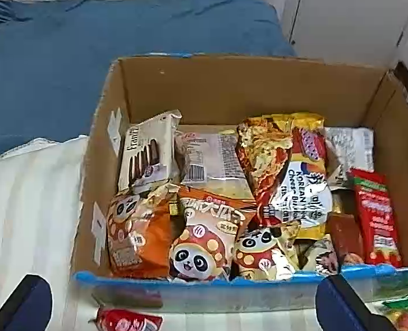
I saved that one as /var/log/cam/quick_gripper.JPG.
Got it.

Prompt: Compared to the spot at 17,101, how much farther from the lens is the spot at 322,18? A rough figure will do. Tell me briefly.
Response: Looks like 87 cm.

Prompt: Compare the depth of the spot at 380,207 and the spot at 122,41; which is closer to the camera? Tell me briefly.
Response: It looks like the spot at 380,207 is nearer.

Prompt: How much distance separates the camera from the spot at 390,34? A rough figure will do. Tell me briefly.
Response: 195 cm, roughly.

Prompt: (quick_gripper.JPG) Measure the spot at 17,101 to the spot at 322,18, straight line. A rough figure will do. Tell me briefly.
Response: The distance is about 162 cm.

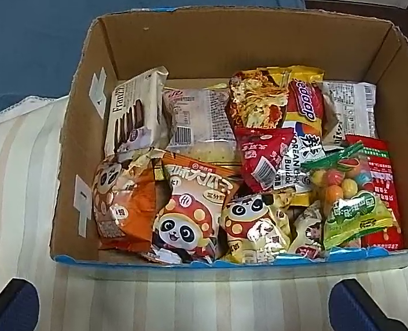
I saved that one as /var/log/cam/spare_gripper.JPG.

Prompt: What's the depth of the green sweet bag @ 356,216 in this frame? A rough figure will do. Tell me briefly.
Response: That's 30 cm.

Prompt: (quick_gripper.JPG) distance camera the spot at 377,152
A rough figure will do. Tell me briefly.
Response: Roughly 41 cm.

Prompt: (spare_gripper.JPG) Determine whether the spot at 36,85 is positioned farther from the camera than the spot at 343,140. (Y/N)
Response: Y

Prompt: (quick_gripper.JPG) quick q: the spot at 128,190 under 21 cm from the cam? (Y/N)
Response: N

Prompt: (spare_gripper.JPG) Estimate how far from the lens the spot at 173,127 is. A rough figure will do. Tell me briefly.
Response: Maybe 35 cm.

